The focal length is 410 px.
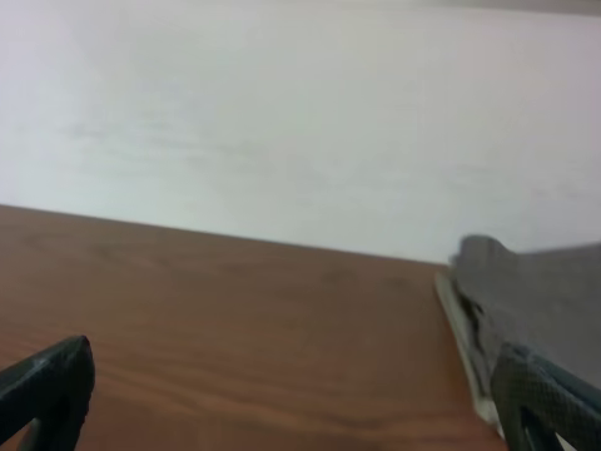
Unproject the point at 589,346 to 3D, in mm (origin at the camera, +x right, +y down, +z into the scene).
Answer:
(242, 101, 343)

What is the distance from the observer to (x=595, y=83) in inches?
19.68

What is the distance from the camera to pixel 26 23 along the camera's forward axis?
1.868ft

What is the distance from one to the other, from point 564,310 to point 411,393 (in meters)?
0.171

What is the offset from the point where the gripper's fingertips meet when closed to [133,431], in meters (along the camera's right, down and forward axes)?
(-0.126, 0.123, 0.211)

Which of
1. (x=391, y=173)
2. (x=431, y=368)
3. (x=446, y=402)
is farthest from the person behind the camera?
(x=391, y=173)

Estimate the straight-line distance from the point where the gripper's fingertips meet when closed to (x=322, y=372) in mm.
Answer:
311

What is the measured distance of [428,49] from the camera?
512 millimetres

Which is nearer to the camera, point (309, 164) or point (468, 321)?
point (468, 321)

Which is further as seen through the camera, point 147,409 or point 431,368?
point 431,368

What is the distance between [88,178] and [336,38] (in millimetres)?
444

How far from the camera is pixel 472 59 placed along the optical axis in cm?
50.9

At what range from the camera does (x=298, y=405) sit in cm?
34.7

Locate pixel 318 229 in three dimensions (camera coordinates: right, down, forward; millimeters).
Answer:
(28, 7, 628)

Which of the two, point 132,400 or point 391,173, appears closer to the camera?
point 132,400

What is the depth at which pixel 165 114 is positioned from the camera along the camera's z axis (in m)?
0.592

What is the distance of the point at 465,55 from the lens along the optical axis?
1.668 feet

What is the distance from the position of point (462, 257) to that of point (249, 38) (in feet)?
1.287

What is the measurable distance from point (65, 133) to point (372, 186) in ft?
1.581

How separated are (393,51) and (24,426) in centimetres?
54.2

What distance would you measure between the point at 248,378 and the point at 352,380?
0.316ft

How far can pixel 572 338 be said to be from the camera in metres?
0.350

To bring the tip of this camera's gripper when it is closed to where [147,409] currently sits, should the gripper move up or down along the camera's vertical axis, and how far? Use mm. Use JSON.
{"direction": "down", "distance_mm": 115}

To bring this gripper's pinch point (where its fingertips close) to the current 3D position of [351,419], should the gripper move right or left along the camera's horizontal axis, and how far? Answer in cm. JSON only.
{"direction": "right", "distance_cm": 4.4}

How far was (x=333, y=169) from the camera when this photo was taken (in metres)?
0.588

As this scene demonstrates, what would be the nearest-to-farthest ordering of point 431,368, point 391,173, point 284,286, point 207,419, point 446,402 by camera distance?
1. point 207,419
2. point 446,402
3. point 431,368
4. point 284,286
5. point 391,173

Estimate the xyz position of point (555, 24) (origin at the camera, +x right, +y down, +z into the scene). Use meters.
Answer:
(0.303, -0.239, 0.483)
